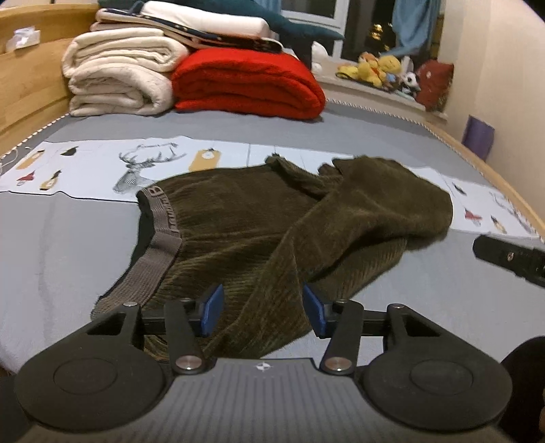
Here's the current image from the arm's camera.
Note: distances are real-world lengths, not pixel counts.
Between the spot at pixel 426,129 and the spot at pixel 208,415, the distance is 177.1 cm.
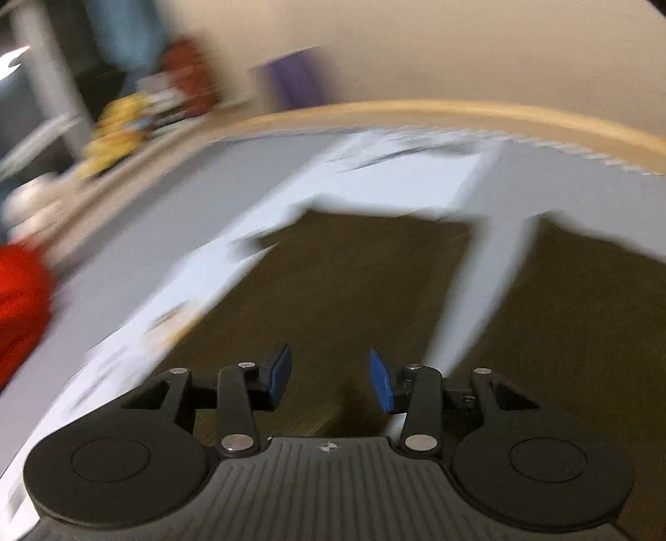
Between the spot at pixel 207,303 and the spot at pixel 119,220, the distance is 84.6 cm.
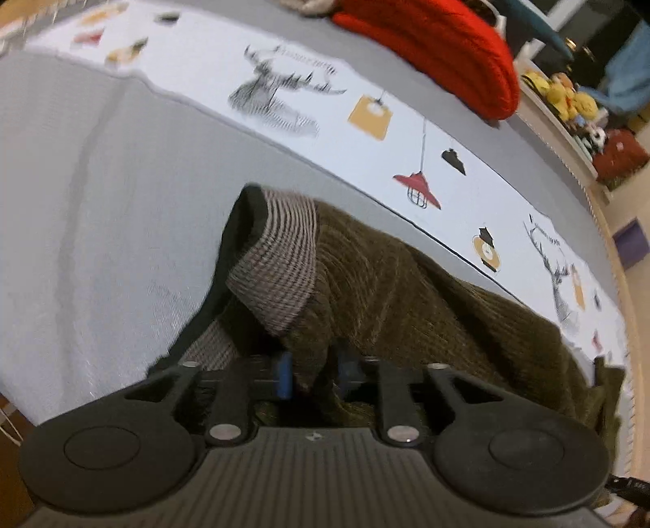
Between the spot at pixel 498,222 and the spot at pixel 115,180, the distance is 55.4 cm.
